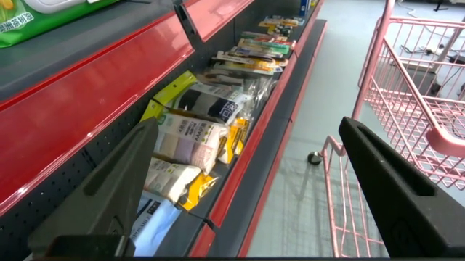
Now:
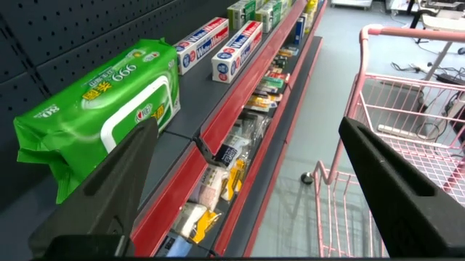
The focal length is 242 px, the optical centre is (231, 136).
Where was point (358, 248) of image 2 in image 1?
[373, 232]
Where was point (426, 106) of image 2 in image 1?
[440, 86]
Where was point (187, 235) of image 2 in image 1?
[175, 199]
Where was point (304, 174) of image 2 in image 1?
[312, 153]
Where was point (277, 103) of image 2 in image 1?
[283, 68]
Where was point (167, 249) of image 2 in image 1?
[150, 214]
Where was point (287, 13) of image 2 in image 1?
out of view
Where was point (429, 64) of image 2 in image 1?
[440, 47]
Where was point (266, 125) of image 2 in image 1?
[271, 88]
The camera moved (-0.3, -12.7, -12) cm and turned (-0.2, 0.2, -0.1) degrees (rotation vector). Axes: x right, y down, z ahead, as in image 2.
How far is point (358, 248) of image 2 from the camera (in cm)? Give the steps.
Same point in image 1: (373, 232)
Lens distortion: small
With the camera's turn undone = (373, 232) rotated by (0.2, -0.2, 0.1) degrees = (372, 231)
Shift in y = 231 − 248 = -17 px
Pixels from centre = 231 − 136 = 95 px
Depth = (focal length × move down − pixels from centre × move ahead) / shift = (242 × (-12.7) − 95 × (-12)) / (-17) = (-3073.4 − (-1140)) / (-17) = -1933.4 / (-17) = 113.7 cm
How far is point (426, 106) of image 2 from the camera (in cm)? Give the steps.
Same point in image 1: (440, 86)
Lens distortion: small
With the camera's turn undone = (440, 86) rotated by (0.2, -0.2, 0.1) degrees = (439, 86)
Shift in y = 86 − 106 = -20 px
Pixels from centre = 86 − 136 = -50 px
Depth = (focal length × move down − pixels from centre × move ahead) / shift = (242 × (-12.7) − (-50) × (-12)) / (-20) = (-3073.4 − 600) / (-20) = -3673.4 / (-20) = 183.7 cm
